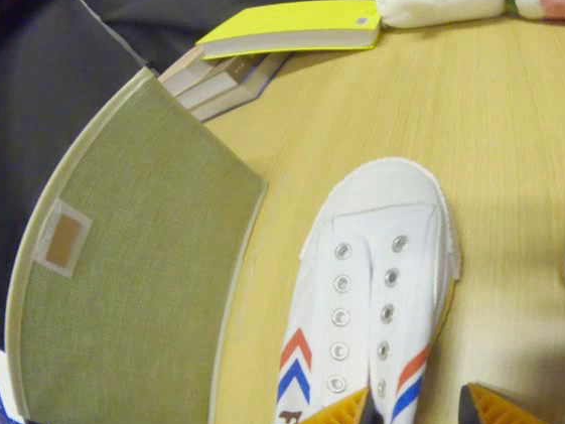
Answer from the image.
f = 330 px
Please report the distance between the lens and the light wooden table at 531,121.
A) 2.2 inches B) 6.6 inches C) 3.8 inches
B)
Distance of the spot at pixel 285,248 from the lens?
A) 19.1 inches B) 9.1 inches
B)
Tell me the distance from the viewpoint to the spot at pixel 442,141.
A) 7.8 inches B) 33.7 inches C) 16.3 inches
A)
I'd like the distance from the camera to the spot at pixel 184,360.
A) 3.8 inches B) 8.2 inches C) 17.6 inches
B)
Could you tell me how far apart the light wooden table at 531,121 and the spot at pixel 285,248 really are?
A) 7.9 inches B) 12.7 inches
A)
